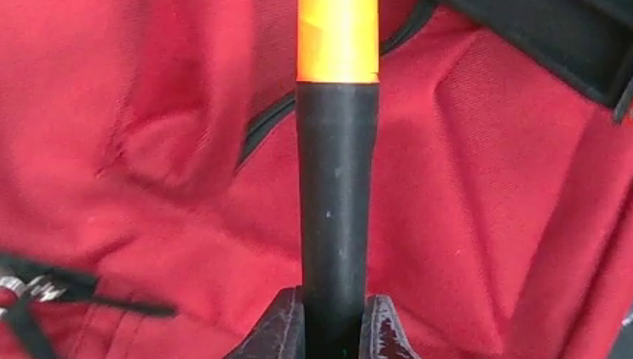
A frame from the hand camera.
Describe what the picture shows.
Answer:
A black stick-like object with a bright orange-yellow section is held upright between gripper fingers in front of a red cloth item with black straps or trim.
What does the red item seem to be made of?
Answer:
Woven fabric
Guess how far the orange-capped marker near (x=338, y=197) is from the lens. (Unit: m)
Answer:
The depth is 0.120 m.
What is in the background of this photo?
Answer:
Red fabric with black trim
